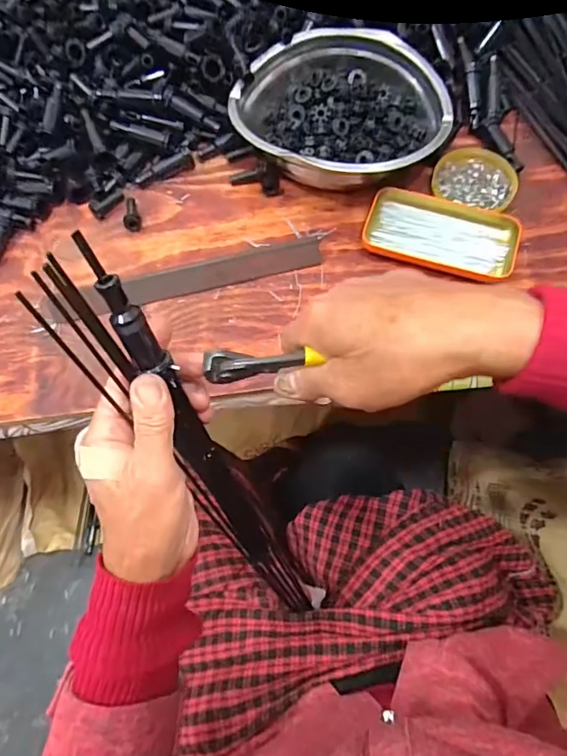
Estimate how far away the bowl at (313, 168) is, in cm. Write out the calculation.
Edge pixels: (227, 109), (453, 109)
True size ≈ 23.8 cm
Size in pixels = 453 - 227 = 226 px
Focal length ≈ 500 px
Distance = focal length * true size / size in pixels = 500 * 23.8 / 226 = 52.7 cm
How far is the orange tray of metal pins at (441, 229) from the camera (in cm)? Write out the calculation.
Edge pixels: (366, 216), (516, 254)
True size ≈ 15.2 cm
Size in pixels = sqrt((516 - 366)^2 + (254 - 216)^2) = 155 px
Distance = focal length * true size / size in pixels = 500 * 15.2 / 155 = 49.0 cm
